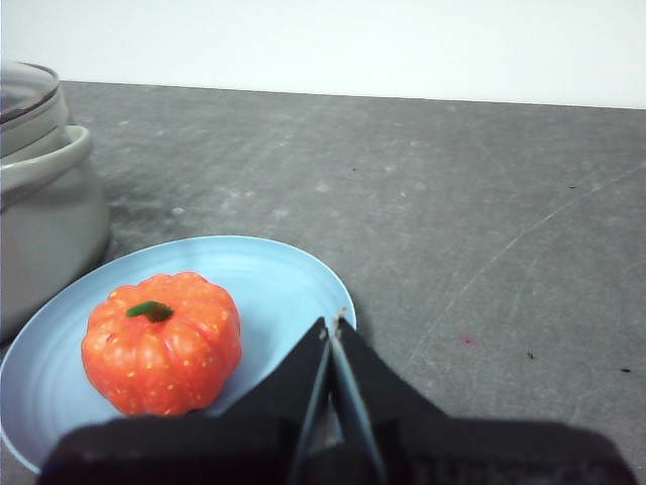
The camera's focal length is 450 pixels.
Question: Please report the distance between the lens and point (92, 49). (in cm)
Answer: 84.0 cm.

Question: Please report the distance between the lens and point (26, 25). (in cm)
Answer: 84.5 cm.

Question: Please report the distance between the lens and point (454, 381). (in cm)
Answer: 26.5 cm.

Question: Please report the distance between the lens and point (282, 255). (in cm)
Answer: 33.9 cm.

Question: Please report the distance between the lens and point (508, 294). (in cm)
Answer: 32.5 cm.

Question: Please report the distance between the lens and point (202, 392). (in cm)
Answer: 22.3 cm.

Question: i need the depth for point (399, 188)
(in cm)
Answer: 46.7 cm.

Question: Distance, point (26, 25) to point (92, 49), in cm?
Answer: 13.8 cm.

